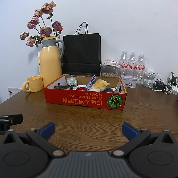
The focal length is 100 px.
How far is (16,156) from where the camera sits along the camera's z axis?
0.039 metres

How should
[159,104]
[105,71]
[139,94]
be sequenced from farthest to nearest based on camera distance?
[105,71], [139,94], [159,104]

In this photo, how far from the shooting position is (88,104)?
14.96 inches

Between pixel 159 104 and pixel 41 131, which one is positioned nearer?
pixel 41 131

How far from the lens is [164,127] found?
0.863ft

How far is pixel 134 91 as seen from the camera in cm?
55.5

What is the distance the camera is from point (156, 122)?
289 mm

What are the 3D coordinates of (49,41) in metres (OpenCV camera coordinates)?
(-0.233, -0.285, 0.527)

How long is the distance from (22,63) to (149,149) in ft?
3.869

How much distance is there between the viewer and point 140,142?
62mm

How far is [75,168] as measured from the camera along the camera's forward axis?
4.0cm

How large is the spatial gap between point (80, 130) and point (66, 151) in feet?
0.262

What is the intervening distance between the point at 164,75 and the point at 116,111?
600 millimetres

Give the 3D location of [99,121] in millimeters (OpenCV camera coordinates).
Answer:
(33, 101, 312)

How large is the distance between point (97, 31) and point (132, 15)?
0.976 ft

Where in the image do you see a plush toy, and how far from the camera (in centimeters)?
(99, 85), 43.8 centimeters

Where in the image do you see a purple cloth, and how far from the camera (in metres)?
[91,82], 0.430 metres

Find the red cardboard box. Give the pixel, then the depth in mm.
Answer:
(84, 100), 376 mm

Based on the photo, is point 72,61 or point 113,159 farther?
point 72,61

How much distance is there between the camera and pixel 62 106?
0.393 metres
